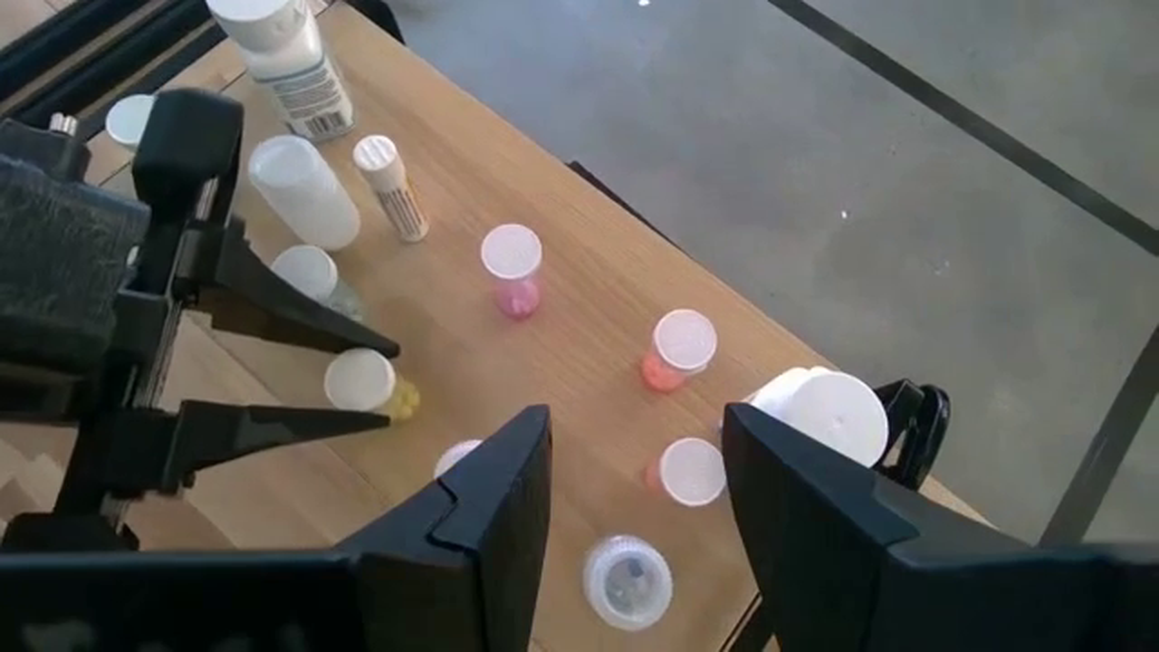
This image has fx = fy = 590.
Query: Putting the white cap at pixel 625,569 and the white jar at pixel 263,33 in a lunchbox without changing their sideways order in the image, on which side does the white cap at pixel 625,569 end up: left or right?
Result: right
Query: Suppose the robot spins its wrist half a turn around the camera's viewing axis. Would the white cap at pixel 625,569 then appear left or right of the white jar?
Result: left
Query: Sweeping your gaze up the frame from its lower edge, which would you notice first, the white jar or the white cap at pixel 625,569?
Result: the white cap
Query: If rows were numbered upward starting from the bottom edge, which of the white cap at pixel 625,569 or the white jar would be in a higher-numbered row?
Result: the white jar
